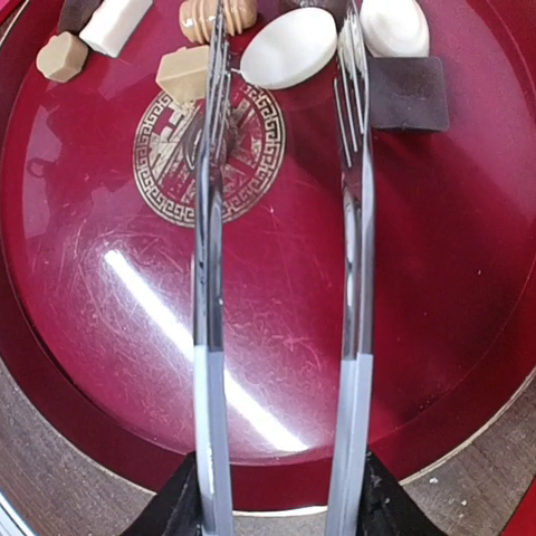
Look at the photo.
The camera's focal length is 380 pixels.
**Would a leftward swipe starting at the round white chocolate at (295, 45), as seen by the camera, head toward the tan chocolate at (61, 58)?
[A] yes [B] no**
A

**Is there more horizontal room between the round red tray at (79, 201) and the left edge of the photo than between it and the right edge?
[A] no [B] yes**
A

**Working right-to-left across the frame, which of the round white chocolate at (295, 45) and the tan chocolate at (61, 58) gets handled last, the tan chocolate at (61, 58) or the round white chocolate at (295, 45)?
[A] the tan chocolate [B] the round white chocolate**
A

